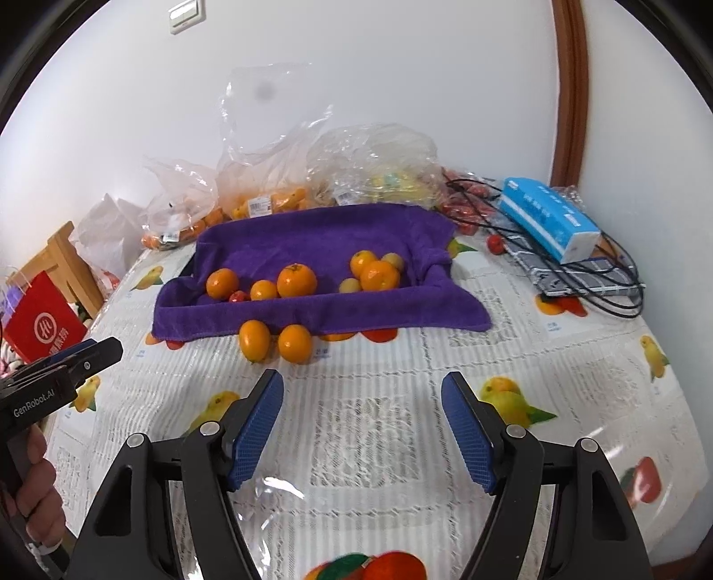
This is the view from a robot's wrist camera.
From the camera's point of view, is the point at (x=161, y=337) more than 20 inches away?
no

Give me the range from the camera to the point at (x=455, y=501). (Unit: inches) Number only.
5.7

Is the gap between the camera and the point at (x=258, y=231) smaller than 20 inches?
yes

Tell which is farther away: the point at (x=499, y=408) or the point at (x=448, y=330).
point at (x=448, y=330)

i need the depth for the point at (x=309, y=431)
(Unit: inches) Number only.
7.7

